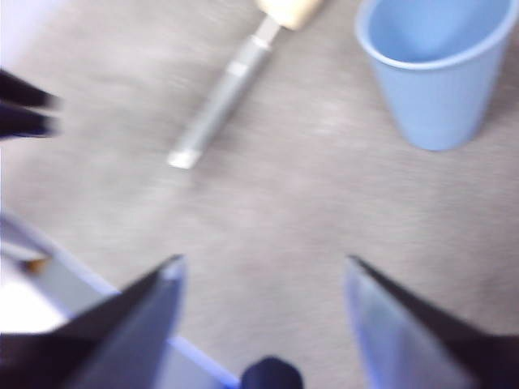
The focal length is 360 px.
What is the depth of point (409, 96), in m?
0.230
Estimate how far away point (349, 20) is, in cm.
38.1
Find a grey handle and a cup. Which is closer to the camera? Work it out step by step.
Grey handle: at (204, 126), depth ≈ 39.0 cm
Cup: at (435, 50), depth ≈ 27.0 cm
Compare the depths: 27.0 < 39.0
Answer: cup
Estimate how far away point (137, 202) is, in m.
0.391
